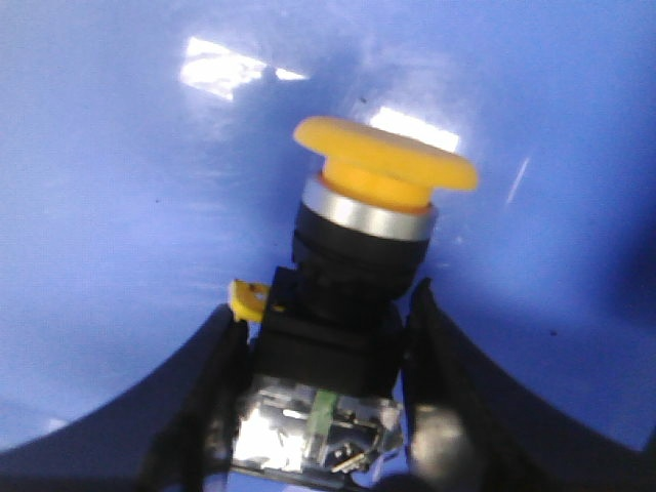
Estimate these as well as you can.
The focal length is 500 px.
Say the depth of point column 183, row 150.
13.0 cm
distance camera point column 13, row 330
14.2 cm
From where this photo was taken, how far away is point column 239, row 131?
12.9 cm
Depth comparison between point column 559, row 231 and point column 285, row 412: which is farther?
Point column 559, row 231
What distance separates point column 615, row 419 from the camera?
14.9 cm
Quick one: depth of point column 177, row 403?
7.6 cm
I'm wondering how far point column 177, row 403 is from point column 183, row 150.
7.3 cm
